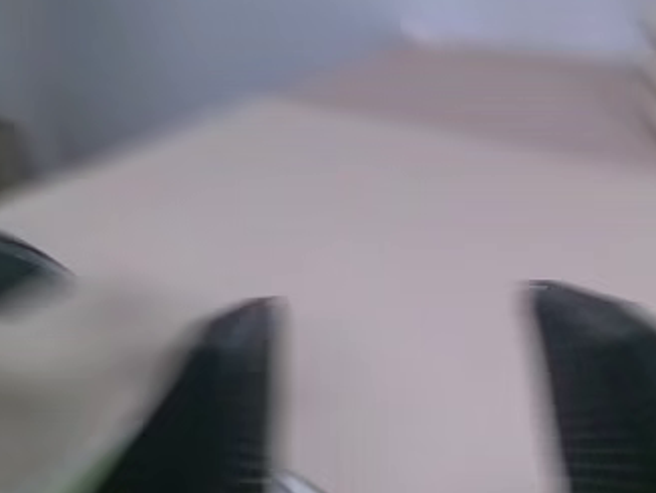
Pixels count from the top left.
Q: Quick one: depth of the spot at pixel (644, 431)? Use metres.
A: 0.069 metres
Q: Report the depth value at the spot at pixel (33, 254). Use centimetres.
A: 23.9 centimetres
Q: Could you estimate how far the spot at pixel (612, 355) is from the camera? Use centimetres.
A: 7.7 centimetres
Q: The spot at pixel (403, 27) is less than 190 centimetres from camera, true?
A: yes
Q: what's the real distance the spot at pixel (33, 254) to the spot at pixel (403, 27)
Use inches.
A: 26.3 inches
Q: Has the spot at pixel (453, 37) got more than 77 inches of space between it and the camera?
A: no
